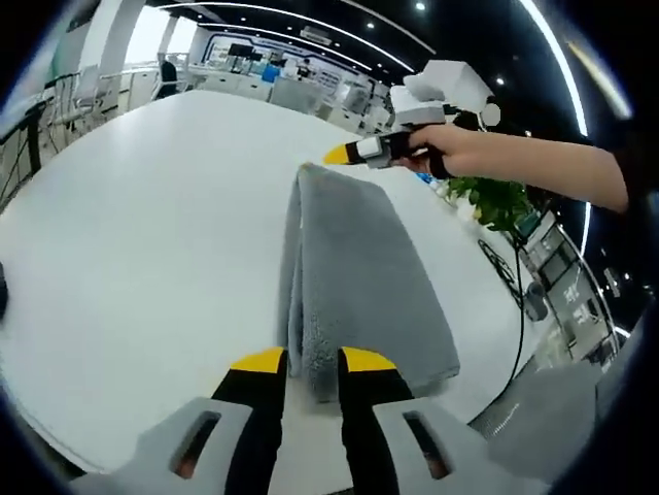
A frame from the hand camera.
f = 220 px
depth reading for the spot at (269,235) (centimetres) = 23.1
range to the spot at (348,95) (centimetres) = 284.3
depth of the spot at (242,174) (centimetres) = 29.6
the spot at (266,114) distance to camera (centimetres) = 64.3
deeper of the spot at (481,295) and the spot at (196,345) = spot at (481,295)
